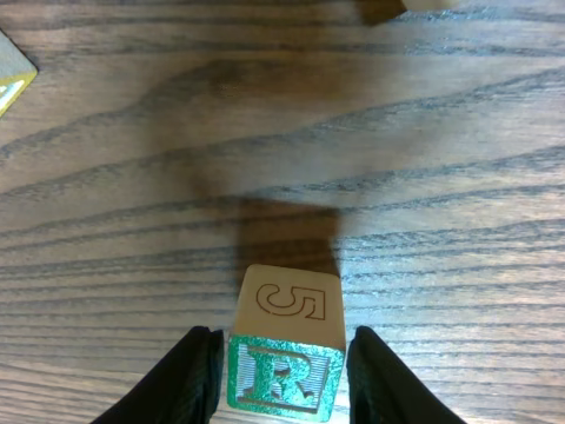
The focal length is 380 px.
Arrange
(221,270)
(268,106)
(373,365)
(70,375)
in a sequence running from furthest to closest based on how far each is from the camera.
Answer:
(70,375), (221,270), (268,106), (373,365)

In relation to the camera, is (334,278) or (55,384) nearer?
(334,278)

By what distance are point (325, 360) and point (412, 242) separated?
0.044 meters

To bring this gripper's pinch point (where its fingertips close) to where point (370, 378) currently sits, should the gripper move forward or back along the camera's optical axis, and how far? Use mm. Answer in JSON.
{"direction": "back", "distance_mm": 24}

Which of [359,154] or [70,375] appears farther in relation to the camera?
[70,375]

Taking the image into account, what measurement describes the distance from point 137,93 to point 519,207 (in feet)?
0.352

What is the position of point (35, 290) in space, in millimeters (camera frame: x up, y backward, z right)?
(-29, -136, -90)

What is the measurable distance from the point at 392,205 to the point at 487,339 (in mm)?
60

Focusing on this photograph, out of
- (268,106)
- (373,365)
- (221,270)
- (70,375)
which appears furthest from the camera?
(70,375)

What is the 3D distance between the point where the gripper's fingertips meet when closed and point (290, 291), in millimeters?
18

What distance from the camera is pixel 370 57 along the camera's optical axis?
3.58 inches

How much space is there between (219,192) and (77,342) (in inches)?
3.61

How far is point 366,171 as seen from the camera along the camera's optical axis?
0.104 m

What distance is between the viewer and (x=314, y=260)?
0.389 feet

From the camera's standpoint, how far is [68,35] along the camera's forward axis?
9.5 centimetres

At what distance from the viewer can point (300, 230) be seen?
0.114 m

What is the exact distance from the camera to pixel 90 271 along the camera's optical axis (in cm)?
13.0

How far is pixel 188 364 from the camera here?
7.0 cm

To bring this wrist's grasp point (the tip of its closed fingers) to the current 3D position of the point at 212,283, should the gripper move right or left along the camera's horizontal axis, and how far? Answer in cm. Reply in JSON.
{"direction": "left", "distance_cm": 2.0}

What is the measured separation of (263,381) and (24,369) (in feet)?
0.413

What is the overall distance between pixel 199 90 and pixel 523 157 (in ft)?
0.278

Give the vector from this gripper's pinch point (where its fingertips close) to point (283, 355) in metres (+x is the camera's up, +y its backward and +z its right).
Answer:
(0.000, 0.004, 0.004)

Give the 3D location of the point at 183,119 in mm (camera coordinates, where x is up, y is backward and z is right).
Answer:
(25, -102, -27)

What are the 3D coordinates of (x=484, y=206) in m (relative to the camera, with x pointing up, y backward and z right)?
(0.001, -0.106, 0.055)

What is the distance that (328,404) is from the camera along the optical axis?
0.311ft

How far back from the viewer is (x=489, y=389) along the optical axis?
137 millimetres
